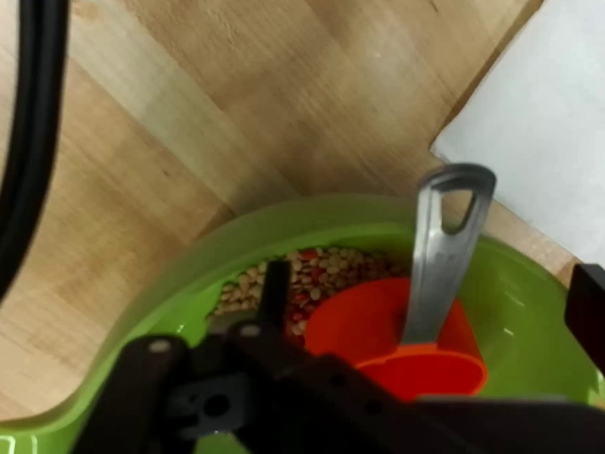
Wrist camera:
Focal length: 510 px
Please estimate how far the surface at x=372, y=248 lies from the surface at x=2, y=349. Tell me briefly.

About 6.6 inches.

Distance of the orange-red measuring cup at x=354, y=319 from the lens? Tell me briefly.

About 7.6 inches from the camera.

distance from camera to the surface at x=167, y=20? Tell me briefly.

That's 7.7 inches.

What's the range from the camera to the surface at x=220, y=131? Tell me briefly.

The surface at x=220, y=131 sits about 8.3 inches away.

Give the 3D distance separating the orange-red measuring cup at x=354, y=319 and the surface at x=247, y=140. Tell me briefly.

Estimated: 3.4 inches.

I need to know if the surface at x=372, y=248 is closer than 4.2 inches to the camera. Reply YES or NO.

NO

